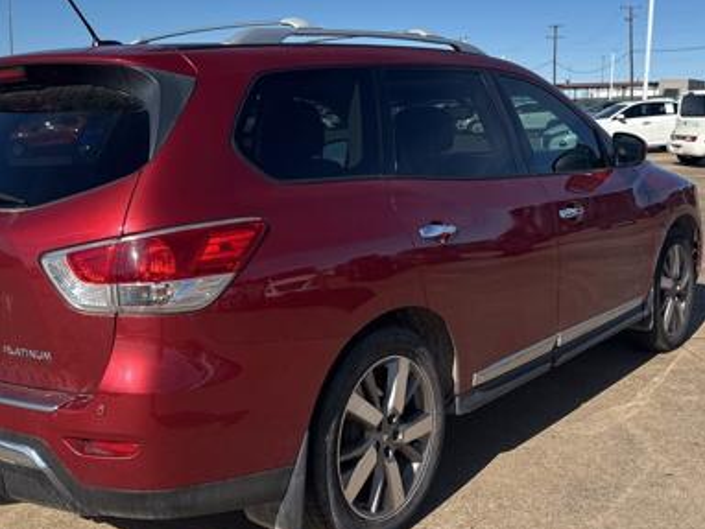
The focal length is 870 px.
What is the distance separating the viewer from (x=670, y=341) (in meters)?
5.54

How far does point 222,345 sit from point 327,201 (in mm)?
625

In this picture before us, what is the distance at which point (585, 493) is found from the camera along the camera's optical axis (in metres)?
3.63

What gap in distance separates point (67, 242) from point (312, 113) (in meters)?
0.99

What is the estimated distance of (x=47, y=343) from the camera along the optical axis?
2563 mm

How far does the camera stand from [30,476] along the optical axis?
2.63 meters

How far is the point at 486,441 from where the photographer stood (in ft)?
13.7

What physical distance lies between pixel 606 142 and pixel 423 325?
2.01m

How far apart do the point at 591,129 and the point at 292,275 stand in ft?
8.46

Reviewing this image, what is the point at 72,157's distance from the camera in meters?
2.65

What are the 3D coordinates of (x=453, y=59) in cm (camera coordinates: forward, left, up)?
(383, -44, 90)

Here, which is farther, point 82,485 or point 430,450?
point 430,450

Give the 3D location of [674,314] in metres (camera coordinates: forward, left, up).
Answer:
(5.56, -2.01, -0.31)

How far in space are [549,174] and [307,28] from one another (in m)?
1.41

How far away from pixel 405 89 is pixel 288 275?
115cm

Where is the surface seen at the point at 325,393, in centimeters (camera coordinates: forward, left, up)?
(292, 9, -43)

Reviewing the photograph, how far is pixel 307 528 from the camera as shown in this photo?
3099mm

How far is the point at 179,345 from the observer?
2.48 m

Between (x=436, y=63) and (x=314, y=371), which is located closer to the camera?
(x=314, y=371)

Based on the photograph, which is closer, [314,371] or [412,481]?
[314,371]

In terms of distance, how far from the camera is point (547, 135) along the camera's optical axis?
4284 mm
